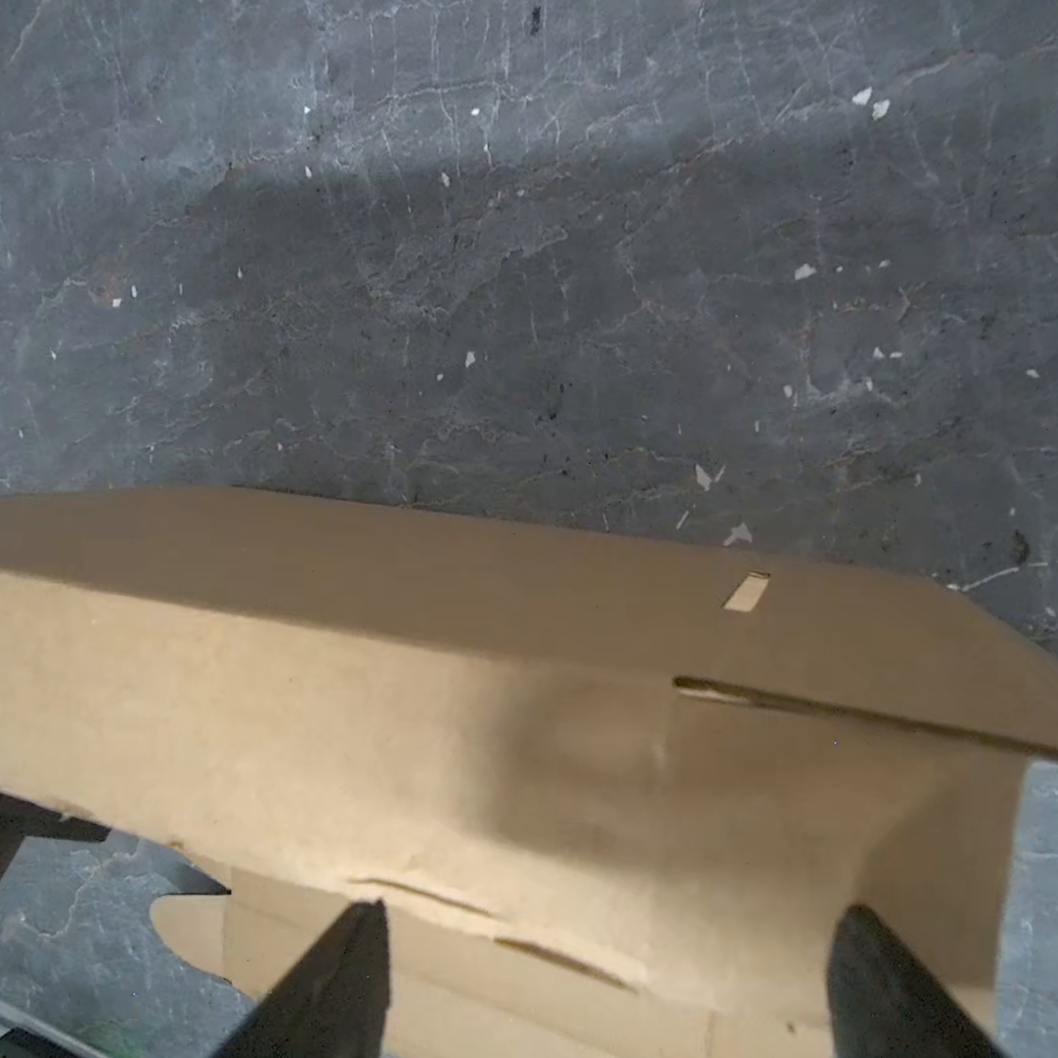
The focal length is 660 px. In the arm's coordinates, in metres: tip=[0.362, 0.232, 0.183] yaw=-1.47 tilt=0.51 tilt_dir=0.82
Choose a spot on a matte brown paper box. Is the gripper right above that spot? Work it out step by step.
Matte brown paper box: at (626, 750)
Going straight down, the gripper lands at: (622, 901)
Error right in the image ≈ -0.001 m
Error up in the image ≈ 0.022 m
Image right, in the arm's axes = (cos(yaw), sin(yaw)) = (cos(-1.47), sin(-1.47)) = (0.101, -0.995)
Image up, in the arm's axes = (-sin(yaw), cos(yaw)) = (0.995, 0.101)
Move = error right × image right + error up × image up = -0.001 × (0.101, -0.995) + 0.022 × (0.995, 0.101) = (0.022, 0.003) m
Goal = tip + move = (0.362, 0.232) + (0.022, 0.003) = (0.384, 0.235) m
Length of the move = √(0.022² + 0.003²) = 0.022 m
Lined up (within 0.02 m)? 0.022 ≥ 0.02, so no
